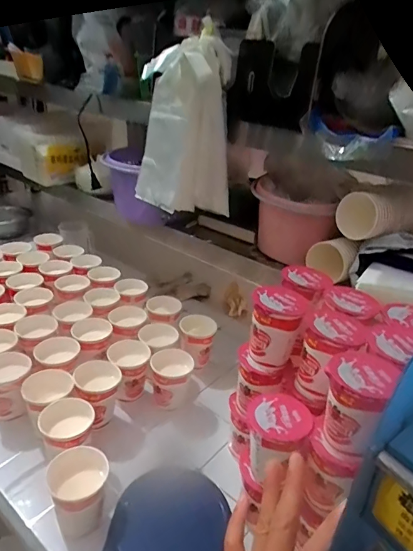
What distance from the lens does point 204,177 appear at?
0.69 metres

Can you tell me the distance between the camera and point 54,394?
584mm

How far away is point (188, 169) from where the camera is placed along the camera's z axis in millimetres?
672

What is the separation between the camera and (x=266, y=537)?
1.085 ft

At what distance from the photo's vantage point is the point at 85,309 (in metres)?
0.76

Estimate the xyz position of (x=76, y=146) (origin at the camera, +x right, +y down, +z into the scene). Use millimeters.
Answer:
(-288, -284, 909)

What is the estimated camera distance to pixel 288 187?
72.3 cm

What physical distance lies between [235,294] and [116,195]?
0.37 m

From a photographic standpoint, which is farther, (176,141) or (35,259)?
(35,259)

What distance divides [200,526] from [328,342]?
9.65 inches

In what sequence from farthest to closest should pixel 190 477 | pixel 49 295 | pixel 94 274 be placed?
1. pixel 94 274
2. pixel 49 295
3. pixel 190 477

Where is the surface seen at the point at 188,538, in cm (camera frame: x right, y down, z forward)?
(-1.9, 28.3, 44.5)

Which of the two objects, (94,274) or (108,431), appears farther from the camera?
(94,274)

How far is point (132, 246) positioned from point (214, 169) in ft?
1.38

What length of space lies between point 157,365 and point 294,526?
1.273ft

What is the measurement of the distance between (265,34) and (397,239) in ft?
1.16

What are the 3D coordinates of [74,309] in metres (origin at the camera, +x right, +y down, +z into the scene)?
(-0.246, 0.064, 0.769)

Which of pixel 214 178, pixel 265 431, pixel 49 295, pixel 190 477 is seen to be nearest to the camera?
pixel 265 431

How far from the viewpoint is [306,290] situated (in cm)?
55.1

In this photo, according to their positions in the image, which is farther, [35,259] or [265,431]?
[35,259]

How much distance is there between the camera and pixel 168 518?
0.46m

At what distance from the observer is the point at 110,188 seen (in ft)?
2.99

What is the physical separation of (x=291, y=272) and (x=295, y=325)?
112 millimetres
